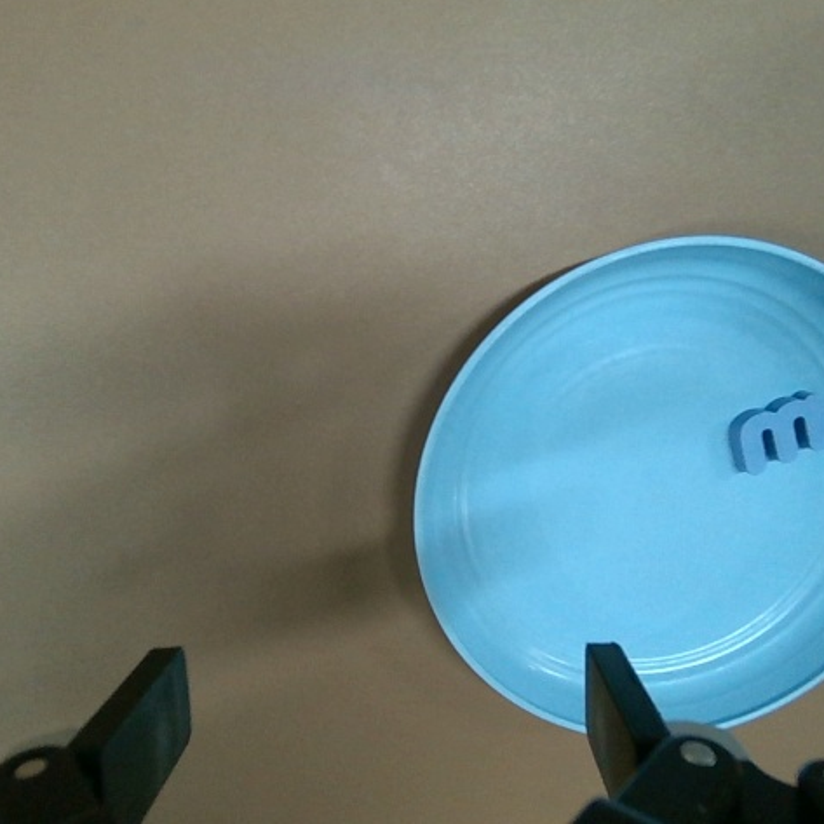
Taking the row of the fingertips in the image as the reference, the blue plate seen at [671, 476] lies above it.
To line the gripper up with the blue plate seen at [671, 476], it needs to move 0.106 meters to the right.
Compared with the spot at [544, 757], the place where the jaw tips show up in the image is higher.
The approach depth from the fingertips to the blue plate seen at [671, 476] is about 0.104 meters.
